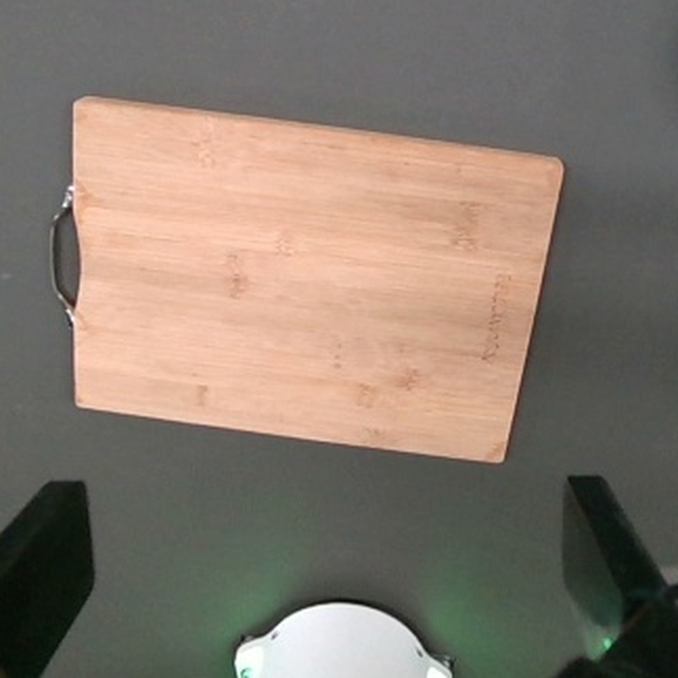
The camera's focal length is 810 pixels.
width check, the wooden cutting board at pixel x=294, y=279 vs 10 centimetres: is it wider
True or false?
true
